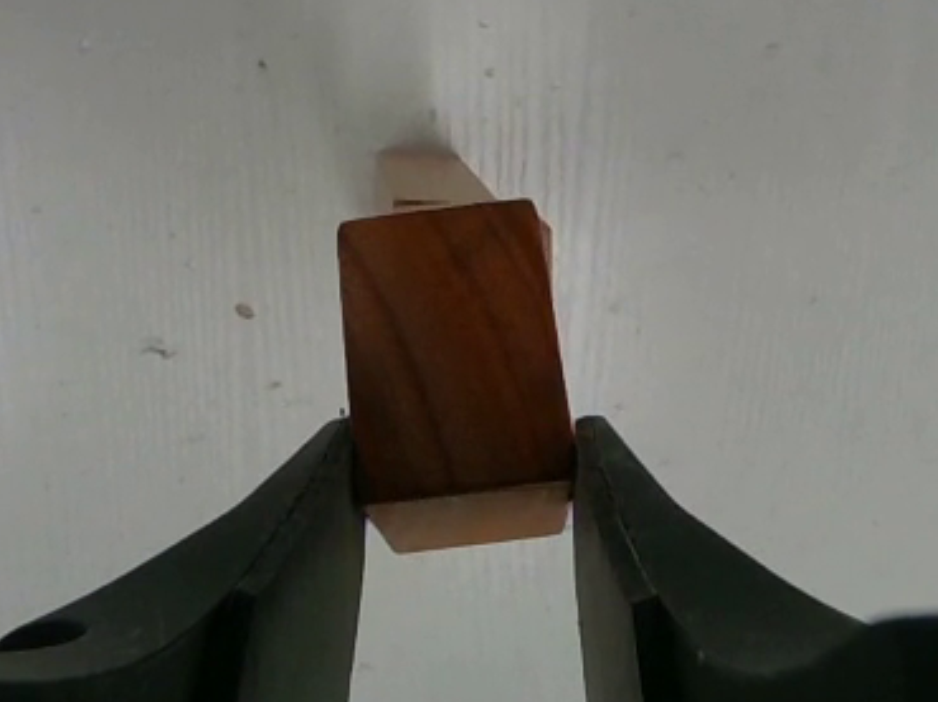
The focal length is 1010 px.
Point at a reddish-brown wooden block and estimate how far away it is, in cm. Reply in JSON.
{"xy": [455, 366], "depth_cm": 14.3}
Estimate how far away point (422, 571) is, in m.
0.329
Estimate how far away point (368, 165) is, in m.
0.287
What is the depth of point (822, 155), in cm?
30.9
